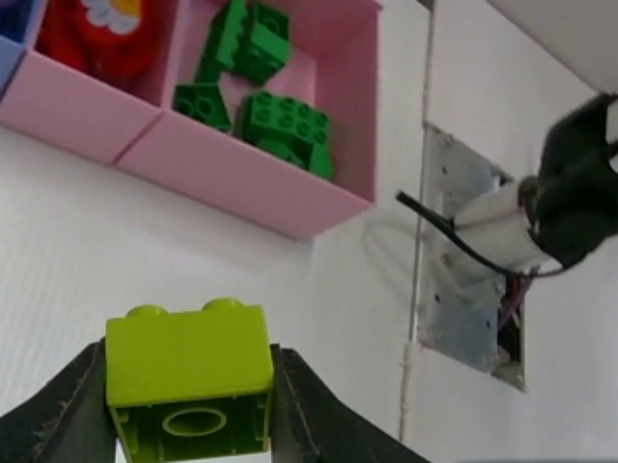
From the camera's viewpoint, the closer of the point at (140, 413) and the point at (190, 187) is the point at (140, 413).
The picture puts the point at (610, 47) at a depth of 79 cm.
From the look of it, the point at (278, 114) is 46 cm from the camera.
